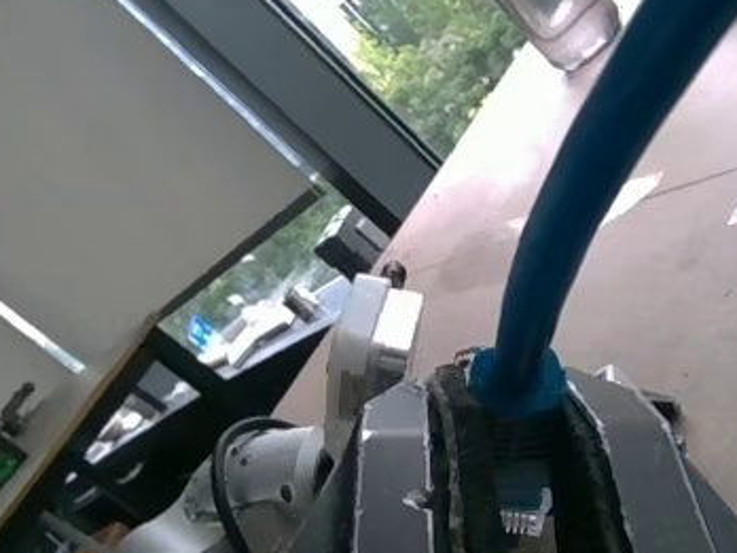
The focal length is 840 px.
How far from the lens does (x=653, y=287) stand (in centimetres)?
36.5

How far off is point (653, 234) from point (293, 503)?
8.29 inches

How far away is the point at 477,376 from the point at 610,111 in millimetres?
34

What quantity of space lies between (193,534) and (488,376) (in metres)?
0.28

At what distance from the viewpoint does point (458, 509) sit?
0.07 metres

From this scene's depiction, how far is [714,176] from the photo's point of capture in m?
0.39

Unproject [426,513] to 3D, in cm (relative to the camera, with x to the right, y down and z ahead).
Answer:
(0.5, 1.9, 6.7)

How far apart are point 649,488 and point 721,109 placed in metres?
0.41

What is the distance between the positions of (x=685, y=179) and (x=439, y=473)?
37.3 cm

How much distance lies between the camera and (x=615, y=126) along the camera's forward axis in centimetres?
6.5

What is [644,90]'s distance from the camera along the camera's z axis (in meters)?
0.06

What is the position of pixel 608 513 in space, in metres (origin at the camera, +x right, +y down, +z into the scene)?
(0.020, 0.020, 0.068)

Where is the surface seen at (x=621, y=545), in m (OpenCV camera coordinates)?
(0.020, 0.021, 0.065)

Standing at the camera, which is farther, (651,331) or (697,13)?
(651,331)

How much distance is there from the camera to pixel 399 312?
325 millimetres

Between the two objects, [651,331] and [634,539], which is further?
[651,331]

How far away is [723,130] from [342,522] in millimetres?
400

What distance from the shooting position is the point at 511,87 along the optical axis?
784 millimetres

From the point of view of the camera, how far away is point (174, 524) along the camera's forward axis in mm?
344

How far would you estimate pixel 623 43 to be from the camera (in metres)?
0.06
